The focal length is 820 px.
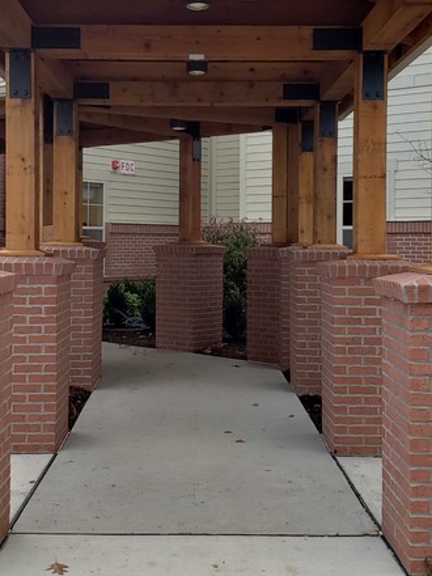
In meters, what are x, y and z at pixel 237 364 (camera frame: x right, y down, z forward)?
(0.27, 0.96, 10.47)

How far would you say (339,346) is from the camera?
6.29m

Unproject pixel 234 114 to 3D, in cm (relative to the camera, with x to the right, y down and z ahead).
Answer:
(25, -230, 1073)

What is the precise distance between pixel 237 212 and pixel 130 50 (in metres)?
12.4

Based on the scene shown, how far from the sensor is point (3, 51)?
7.43 metres

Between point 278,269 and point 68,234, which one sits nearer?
point 68,234

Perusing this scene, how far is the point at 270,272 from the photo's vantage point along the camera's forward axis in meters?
10.4

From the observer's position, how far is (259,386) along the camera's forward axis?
9003mm

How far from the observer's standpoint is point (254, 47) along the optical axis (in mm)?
6941

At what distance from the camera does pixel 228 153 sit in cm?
1995

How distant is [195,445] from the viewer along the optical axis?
660 cm

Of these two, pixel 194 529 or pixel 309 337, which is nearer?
pixel 194 529

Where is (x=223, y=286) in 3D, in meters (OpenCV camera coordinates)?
(0.10, -0.04, 12.32)

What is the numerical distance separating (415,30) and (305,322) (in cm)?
299

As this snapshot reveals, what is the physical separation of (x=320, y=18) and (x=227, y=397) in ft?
12.6

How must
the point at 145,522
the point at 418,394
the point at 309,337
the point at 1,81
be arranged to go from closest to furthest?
the point at 418,394
the point at 145,522
the point at 309,337
the point at 1,81

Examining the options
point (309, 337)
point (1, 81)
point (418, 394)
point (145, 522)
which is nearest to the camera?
point (418, 394)

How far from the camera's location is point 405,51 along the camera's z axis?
24.3 feet

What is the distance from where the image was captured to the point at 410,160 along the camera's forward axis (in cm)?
1537

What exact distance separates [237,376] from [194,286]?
2.13 m

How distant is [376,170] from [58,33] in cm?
287

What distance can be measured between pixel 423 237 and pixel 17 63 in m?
10.2

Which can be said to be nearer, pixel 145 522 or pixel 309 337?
pixel 145 522
